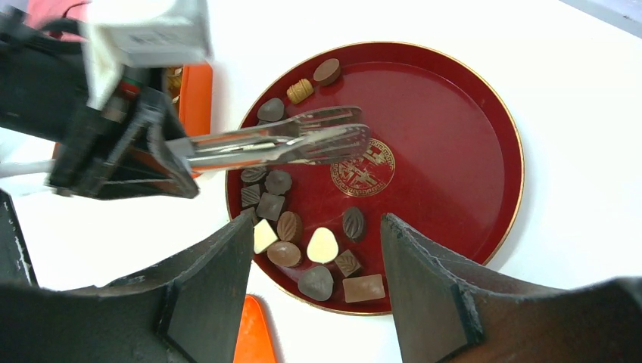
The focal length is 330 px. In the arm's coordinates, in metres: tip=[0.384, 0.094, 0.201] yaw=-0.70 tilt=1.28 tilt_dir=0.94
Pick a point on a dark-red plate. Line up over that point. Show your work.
Dark-red plate: pixel (437, 174)
Spot straight below the gripper: (357, 267)
Gap right in the picture ≈ 0.085 m
Gap up in the picture ≈ 0.092 m
Picture right, in the arm's axes = (cos(yaw), sin(yaw)) = (cos(-0.70), sin(-0.70)) = (0.765, -0.644)
Picture up, in the arm's axes = (-sin(yaw), cos(yaw)) = (0.644, 0.765)
Move = gap right × picture right + gap up × picture up = 0.085 × (0.765, -0.644) + 0.092 × (0.644, 0.765) = (0.124, 0.016) m
Target = tip + move = (0.384, 0.094) + (0.124, 0.016) = (0.508, 0.110) m
Length of the move = √(0.124² + 0.016²) = 0.125 m
Lined up before moving (within 0.02 m)? 0.125 ≥ 0.02, so no
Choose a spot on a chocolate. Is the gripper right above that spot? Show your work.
Chocolate: pixel (315, 280)
Spot straight below the gripper: (357, 267)
Gap right in the picture ≈ -0.041 m
Gap up in the picture ≈ -0.011 m
Picture right, in the arm's axes = (cos(yaw), sin(yaw)) = (cos(-0.70), sin(-0.70)) = (0.765, -0.644)
Picture up, in the arm's axes = (-sin(yaw), cos(yaw)) = (0.644, 0.765)
Move = gap right × picture right + gap up × picture up = -0.041 × (0.765, -0.644) + (-0.011) × (0.644, 0.765) = (-0.038, 0.018) m
Target = tip + move = (0.384, 0.094) + (-0.038, 0.018) = (0.346, 0.112) m
Length of the move = √((-0.038)² + 0.018²) = 0.042 m
Lined up (within 0.02 m)? 0.042 ≥ 0.02, so no
